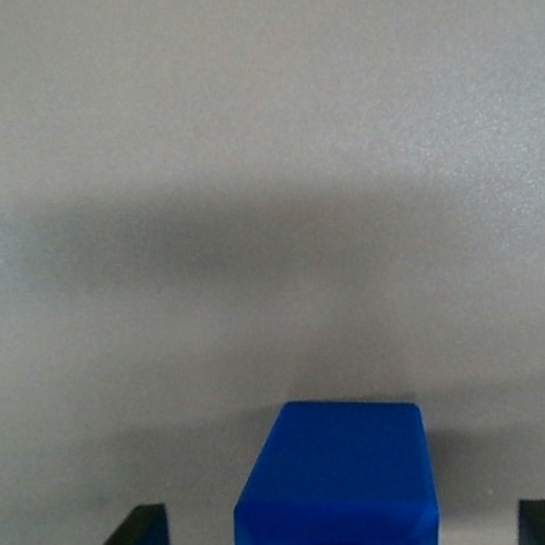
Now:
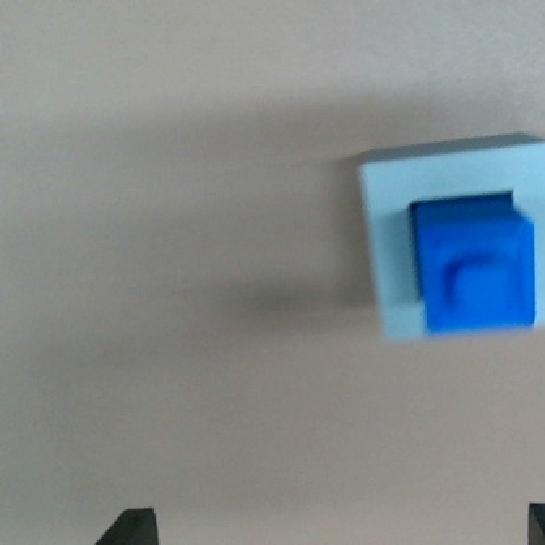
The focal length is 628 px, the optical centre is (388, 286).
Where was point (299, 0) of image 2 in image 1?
out of view
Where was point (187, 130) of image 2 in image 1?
[423, 297]
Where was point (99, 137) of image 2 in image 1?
[256, 317]
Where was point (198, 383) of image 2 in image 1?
out of view
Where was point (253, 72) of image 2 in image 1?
out of view
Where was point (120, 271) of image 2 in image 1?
out of view
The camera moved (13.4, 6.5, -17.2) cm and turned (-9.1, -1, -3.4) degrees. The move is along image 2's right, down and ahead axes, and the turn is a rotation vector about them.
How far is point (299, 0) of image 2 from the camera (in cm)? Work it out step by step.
Same point in image 1: out of view, so can't triangulate
Depth ≈ 34.7 cm
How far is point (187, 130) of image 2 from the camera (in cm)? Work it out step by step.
Same point in image 1: (423, 297)
Lens distortion: small
Without the rotation = (423, 297) rotated by (9.1, 1, 3.4) degrees = (437, 199)
Shift in x = 437 - 187 = 250 px
Pixels from centre = 437 - 388 = 49 px
Depth = (focal length × move right - pixels from centre × move ahead) / shift = (628 × 13.4 - 49 × (-17.2)) / 250 = (8415.2 - (-842.8)) / 250 = 9258 / 250 = 37.0 cm
